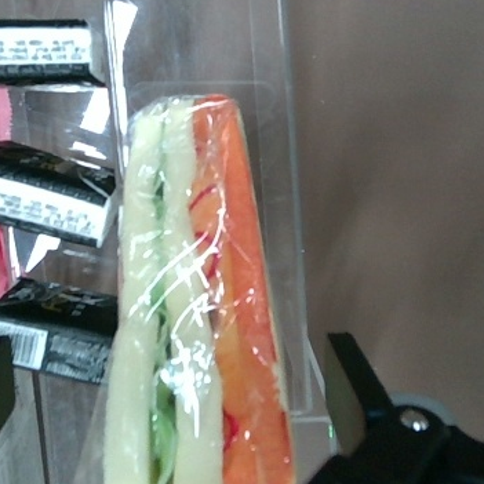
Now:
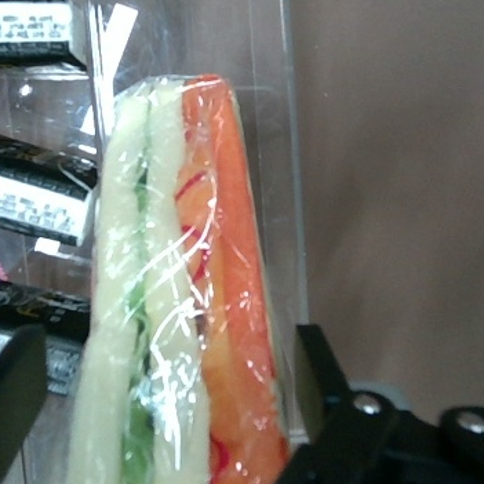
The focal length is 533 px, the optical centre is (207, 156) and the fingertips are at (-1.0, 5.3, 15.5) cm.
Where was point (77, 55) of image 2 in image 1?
[96, 75]
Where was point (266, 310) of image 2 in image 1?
[269, 305]
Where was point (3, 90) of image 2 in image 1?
[21, 100]
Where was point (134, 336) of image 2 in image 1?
[156, 328]
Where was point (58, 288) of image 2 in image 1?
[74, 285]
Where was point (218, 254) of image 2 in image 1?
[227, 257]
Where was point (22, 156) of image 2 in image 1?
[46, 166]
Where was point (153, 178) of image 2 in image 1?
[169, 190]
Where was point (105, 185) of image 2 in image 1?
[127, 197]
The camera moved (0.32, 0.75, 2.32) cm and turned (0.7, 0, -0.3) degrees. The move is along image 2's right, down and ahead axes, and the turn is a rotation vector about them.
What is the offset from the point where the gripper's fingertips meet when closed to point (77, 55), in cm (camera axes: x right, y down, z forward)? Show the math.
Match in image 1: (96, 75)
Lens distortion: small
Without the rotation = (96, 75) rotated by (-0.7, 0, 0.3) degrees = (97, 81)
Shift in y = 81 − 55 = 26 px
Pixels from centre = 81 − 156 = -75 px
Depth = (focal length × move down − pixels from centre × move ahead) / shift = (533 × 0.75 − (-75) × 2.32) / 26 = (399.75 − (-174)) / 26 = 573.75 / 26 = 22.1 cm
Right of the camera = (x − centre x) × depth / focal length = (77 − 207) × 22.1 / 533 = -5.4 cm
Down from the camera = (y − centre y) × depth / focal length = (55 − 156) × 22.1 / 533 = -4.2 cm
From the fingertips = (right, down, depth) − fingertips = (-5.4, -4.2, 22.1) − (-1.0, 5.3, 15.5) = (-4.4, -9.5, 6.6) cm
Would closing now pinch that exact spot? no
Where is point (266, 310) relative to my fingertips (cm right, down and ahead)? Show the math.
Match in image 1: (269, 305)
Lens distortion: small
Without the rotation = (269, 305) rotated by (-0.7, 0, 0.3) degrees = (268, 312)
Shift in x = 268 − 266 = 2 px, too small to triangulate
Depth by eye ≈ 14.2 cm
Right of the camera = (x − centre x) × depth / focal length = (266 − 207) × 14.2 / 533 = 1.6 cm
Down from the camera = (y − centre y) × depth / focal length = (310 − 156) × 14.2 / 533 = 4.1 cm
From the fingertips = (right, down, depth) − fingertips = (1.6, 4.1, 14.2) − (-1.0, 5.3, 15.5) = (2.6, -1.2, -1.3) cm
Would closing now pinch that exact spot? maybe
